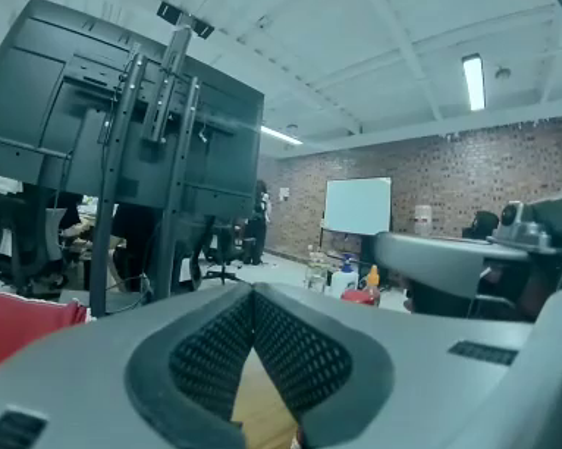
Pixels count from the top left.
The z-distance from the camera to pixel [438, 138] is 132.5 in.
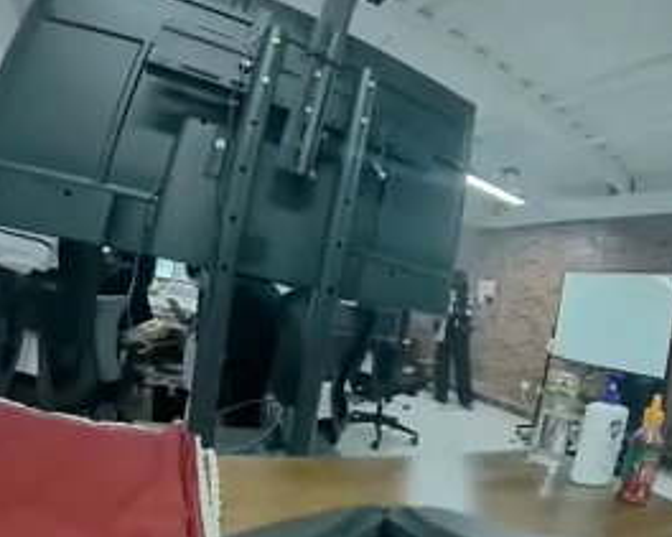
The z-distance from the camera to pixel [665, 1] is 61.8 in.
